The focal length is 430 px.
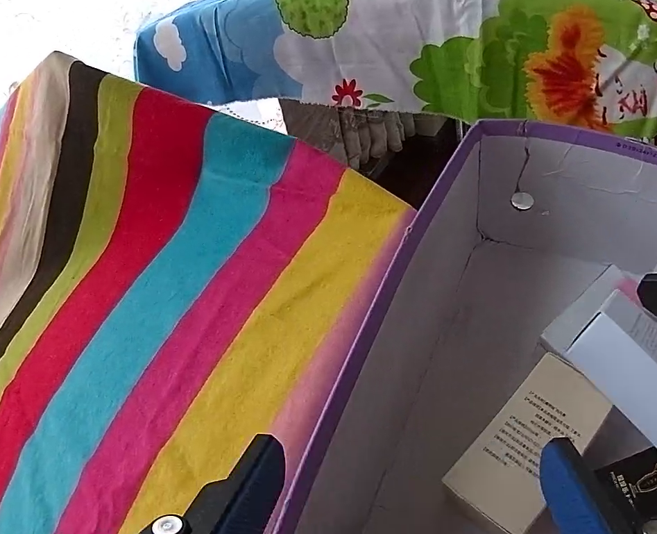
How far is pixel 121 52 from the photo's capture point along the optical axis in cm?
58.3

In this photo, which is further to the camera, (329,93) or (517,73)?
(329,93)

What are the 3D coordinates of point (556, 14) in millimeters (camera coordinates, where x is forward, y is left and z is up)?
(243, -153, 194)

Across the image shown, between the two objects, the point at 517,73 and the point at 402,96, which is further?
the point at 402,96

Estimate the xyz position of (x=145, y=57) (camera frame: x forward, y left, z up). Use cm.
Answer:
(49.4, 25.7, 28.4)

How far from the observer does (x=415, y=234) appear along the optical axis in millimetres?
215

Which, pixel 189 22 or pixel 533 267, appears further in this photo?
pixel 189 22

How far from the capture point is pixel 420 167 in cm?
115.9

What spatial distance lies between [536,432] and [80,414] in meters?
0.249

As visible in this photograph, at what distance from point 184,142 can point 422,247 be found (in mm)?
183

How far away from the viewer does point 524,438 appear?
0.182 metres

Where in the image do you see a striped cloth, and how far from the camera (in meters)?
[106,298], 0.265 meters

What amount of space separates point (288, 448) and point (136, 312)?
0.141m

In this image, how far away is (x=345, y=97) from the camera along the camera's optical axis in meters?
0.408

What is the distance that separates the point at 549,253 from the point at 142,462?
318mm

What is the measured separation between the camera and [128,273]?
27.5 centimetres

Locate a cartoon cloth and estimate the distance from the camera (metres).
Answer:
[488, 48], 0.294 metres

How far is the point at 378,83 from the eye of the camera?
377 millimetres

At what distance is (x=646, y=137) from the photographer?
0.853 feet
